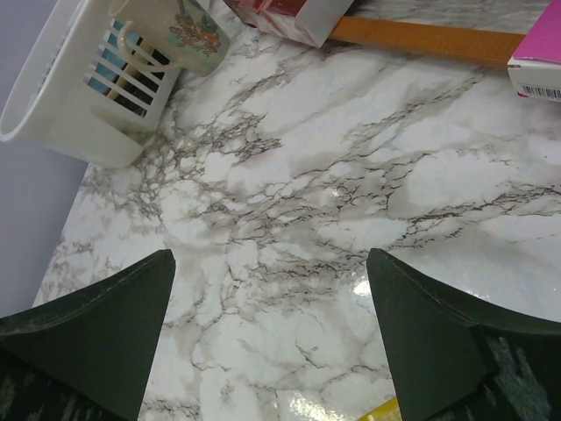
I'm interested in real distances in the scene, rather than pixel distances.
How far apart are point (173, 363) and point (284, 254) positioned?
16.8 cm

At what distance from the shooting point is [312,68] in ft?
1.195

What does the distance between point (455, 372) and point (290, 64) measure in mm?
379

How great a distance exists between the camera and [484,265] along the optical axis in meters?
0.203

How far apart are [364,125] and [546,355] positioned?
267 millimetres

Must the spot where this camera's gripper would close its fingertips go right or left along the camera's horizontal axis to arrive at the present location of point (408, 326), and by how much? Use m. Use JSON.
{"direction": "right", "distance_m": 0.043}

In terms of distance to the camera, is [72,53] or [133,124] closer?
[72,53]

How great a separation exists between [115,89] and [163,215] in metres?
0.200

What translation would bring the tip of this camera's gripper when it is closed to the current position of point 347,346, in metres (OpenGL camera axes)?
(0.051, -0.073, -0.090)

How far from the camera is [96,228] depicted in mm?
582

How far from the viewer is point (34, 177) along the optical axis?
0.681m

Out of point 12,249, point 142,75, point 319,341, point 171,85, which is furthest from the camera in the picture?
point 12,249

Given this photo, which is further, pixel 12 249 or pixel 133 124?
pixel 12 249

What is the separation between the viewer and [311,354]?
254mm

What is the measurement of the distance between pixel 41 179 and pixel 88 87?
0.343 meters

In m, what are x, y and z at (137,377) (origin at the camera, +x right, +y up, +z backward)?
(-0.048, -0.054, -0.112)

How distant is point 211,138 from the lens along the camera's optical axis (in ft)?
1.458

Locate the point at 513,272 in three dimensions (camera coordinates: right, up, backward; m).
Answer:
(0.131, -0.034, -0.193)

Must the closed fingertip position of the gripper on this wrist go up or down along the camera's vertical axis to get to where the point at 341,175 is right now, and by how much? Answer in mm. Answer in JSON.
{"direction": "up", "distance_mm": 51}

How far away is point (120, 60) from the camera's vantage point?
1.613ft

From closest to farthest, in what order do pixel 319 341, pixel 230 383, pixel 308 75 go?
pixel 319 341 < pixel 230 383 < pixel 308 75

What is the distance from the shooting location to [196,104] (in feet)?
1.648

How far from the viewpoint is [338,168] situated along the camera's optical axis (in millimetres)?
297

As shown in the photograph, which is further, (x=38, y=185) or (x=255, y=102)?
(x=38, y=185)

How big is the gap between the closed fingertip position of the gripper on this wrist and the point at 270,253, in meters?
0.166

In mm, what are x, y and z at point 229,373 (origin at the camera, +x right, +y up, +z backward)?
(-47, -139, -296)

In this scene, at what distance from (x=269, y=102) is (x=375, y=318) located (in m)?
0.266
